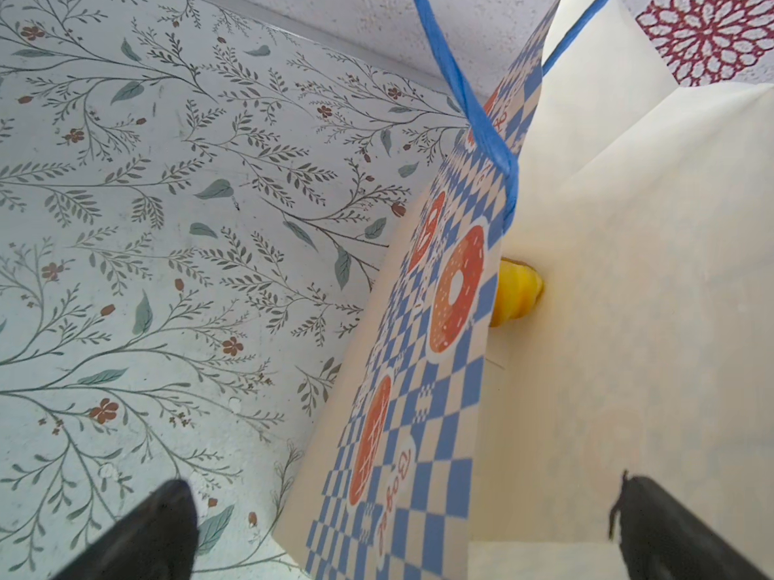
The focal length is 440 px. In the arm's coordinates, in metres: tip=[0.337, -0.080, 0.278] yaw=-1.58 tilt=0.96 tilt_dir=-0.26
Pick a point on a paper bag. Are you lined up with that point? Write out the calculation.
Paper bag: pixel (662, 367)
Where the gripper would land if lowered straight down: (284, 492)
Error right in the image ≈ 0.175 m
Error up in the image ≈ 0.057 m
Image right, in the arm's axes = (cos(yaw), sin(yaw)) = (cos(-1.58), sin(-1.58)) = (-0.009, -1.000)
Image up, in the arm's axes = (-sin(yaw), cos(yaw)) = (1.000, -0.009)
Move = error right * image right + error up * image up = 0.175 * (-0.009, -1.000) + 0.057 * (1.000, -0.009) = (0.055, -0.176) m
New position = tip + move = (0.337, -0.080) + (0.055, -0.176) = (0.392, -0.256) m
Distance to move = sqrt(0.055^2 + (-0.176)^2) = 0.184 m
Lined up (within 0.02 m)? 0.184 >= 0.02, so no
